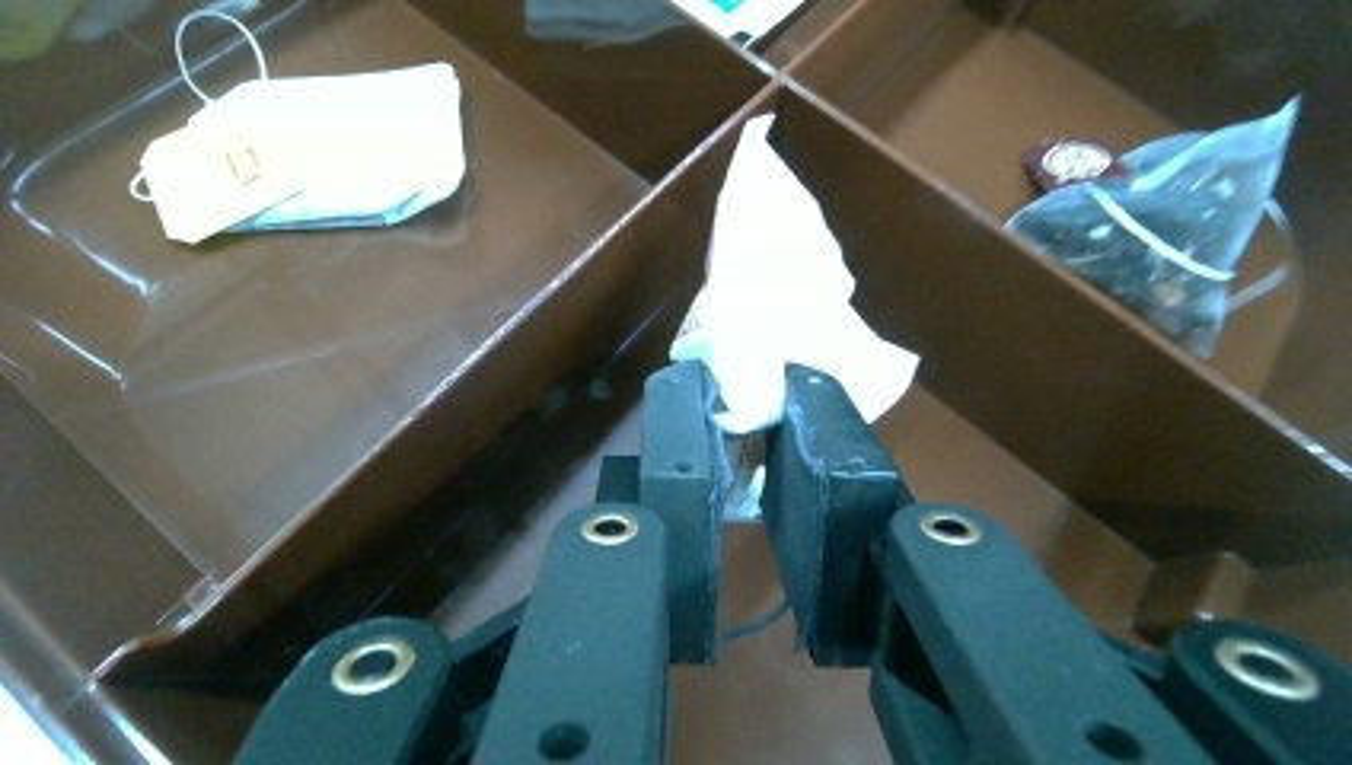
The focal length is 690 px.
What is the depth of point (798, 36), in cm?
19.2
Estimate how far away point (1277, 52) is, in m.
0.17
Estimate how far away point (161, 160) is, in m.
0.14
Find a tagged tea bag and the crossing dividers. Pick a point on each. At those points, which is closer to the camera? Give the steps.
Tagged tea bag: pixel (304, 151), depth ≈ 14.8 cm
Crossing dividers: pixel (958, 272), depth ≈ 12.7 cm
Depths: 12.7 < 14.8
Closer: crossing dividers
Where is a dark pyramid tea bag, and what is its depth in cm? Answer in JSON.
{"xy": [1165, 224], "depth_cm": 15.7}
